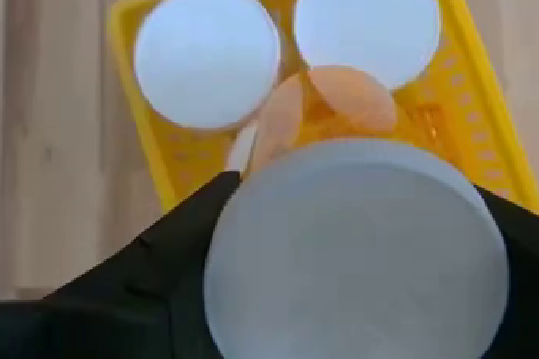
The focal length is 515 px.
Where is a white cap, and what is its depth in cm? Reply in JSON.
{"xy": [355, 266], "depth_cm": 7.2}
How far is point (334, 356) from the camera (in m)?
0.075
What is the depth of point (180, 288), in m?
0.065
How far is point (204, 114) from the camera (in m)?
0.153
